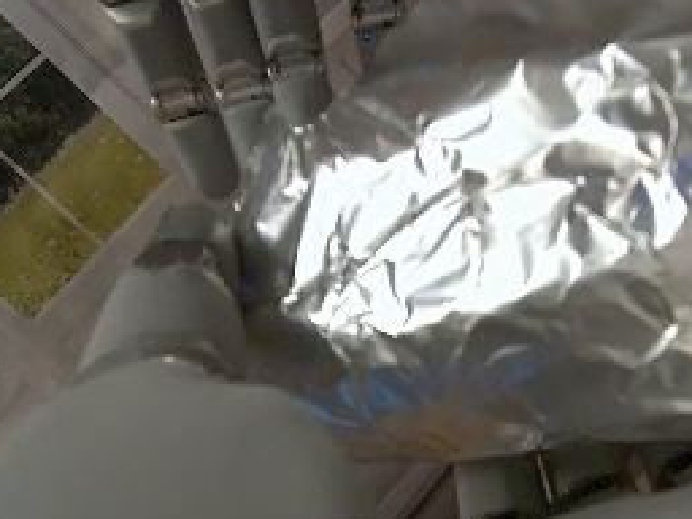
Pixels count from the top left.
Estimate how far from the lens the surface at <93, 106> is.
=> 57.1 cm
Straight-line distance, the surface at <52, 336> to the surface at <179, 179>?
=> 15.3 cm
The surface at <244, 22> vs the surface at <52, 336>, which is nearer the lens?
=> The surface at <244, 22>
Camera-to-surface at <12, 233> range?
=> 55.8 cm
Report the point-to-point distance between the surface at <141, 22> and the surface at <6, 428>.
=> 46.0 cm
